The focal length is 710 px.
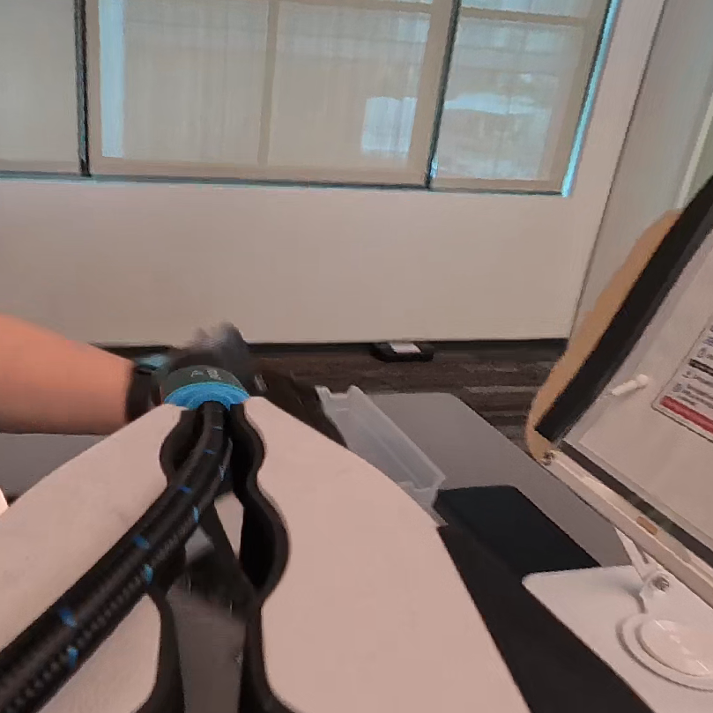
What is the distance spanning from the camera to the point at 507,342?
3.981m

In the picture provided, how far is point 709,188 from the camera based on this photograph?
623 millimetres

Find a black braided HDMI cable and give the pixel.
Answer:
[11, 660]

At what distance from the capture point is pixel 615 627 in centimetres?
64.0

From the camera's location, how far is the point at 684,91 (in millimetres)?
3480

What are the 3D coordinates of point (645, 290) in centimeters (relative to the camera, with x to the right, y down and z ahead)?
(21.8, -4.3, 63.6)

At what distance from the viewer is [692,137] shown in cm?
342.4

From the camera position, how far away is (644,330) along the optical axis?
0.620 m

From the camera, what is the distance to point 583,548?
76.1 centimetres

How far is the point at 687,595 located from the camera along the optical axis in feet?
2.277
